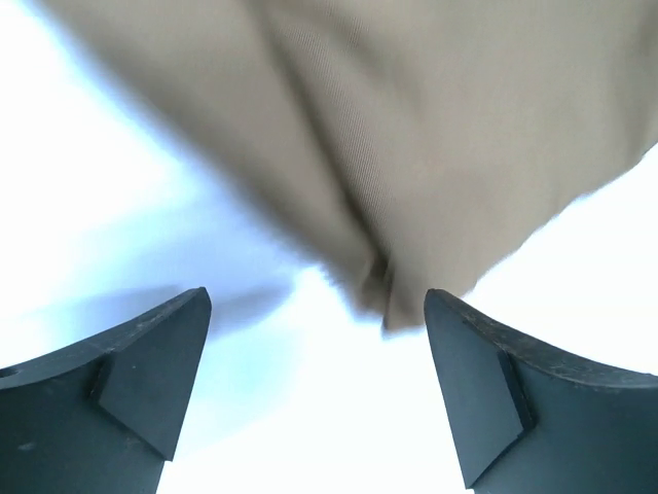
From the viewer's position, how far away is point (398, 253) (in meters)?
0.185

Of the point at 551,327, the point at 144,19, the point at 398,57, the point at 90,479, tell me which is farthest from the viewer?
the point at 551,327

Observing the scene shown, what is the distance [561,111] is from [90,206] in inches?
9.11

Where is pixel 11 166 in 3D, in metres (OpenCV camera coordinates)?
(-0.099, -0.027, 0.123)

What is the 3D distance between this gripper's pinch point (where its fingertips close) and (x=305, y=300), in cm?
2.8

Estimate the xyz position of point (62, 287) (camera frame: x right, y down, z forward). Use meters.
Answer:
(-0.092, 0.012, 0.136)

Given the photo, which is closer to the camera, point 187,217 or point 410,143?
point 187,217

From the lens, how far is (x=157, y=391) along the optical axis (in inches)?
4.23

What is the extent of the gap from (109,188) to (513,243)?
0.199 m

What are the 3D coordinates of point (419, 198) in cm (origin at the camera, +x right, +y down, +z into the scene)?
(4.0, -2.5, 18.5)

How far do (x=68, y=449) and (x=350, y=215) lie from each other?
128 millimetres

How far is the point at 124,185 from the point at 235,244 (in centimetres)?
4.4

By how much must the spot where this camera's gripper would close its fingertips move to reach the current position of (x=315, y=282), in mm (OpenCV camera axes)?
(-2, -3, 28)

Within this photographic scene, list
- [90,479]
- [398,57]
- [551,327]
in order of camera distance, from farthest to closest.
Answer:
[551,327] → [398,57] → [90,479]

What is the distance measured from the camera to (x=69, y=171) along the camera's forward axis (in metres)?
0.130

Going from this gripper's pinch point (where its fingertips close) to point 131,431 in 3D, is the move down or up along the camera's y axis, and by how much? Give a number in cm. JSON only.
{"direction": "down", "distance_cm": 2.6}

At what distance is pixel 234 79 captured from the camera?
5.60 inches

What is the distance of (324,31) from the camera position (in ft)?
0.485

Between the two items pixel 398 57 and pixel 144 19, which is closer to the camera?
pixel 144 19

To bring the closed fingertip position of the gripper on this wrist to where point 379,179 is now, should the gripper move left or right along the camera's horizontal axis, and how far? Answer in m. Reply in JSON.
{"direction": "right", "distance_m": 0.026}

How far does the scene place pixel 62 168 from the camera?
129 millimetres

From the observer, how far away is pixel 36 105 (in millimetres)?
123

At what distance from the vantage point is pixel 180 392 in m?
0.123

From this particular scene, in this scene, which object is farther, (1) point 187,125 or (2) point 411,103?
(2) point 411,103

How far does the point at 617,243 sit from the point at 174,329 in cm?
29.2

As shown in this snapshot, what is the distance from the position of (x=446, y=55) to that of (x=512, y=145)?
61 millimetres

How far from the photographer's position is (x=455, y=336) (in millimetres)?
116
